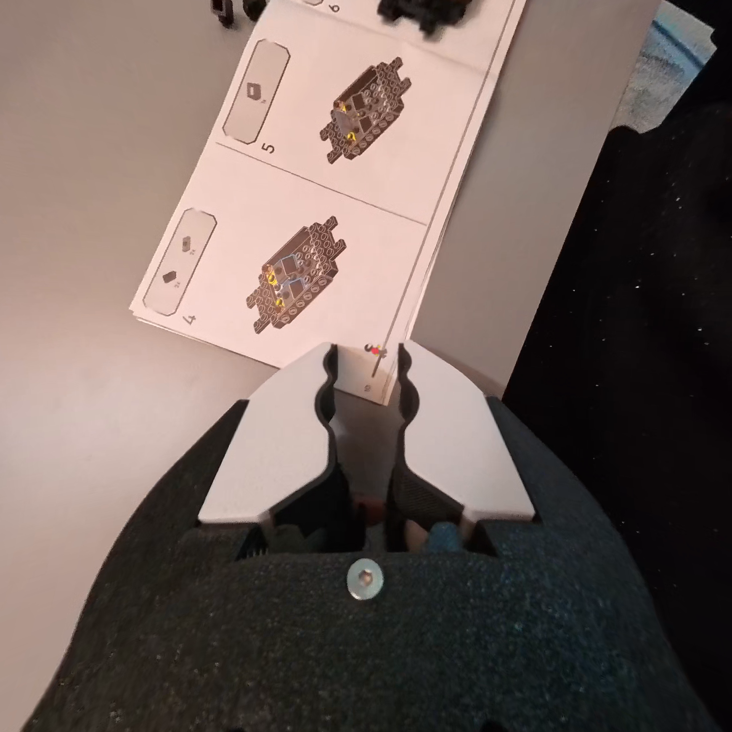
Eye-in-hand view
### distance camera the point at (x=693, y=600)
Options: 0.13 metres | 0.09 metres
0.13 metres

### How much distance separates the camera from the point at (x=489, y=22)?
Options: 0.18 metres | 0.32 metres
0.18 metres

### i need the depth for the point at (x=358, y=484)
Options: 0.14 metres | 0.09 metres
0.14 metres

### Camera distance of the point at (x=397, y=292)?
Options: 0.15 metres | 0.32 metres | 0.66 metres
0.15 metres

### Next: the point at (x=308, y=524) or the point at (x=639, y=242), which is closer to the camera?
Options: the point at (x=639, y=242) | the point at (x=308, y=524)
the point at (x=308, y=524)

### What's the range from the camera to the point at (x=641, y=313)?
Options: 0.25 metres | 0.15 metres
0.15 metres

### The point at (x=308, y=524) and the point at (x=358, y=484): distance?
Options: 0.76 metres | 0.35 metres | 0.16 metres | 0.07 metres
0.07 metres

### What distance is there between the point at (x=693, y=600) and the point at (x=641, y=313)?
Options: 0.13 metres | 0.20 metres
0.13 metres

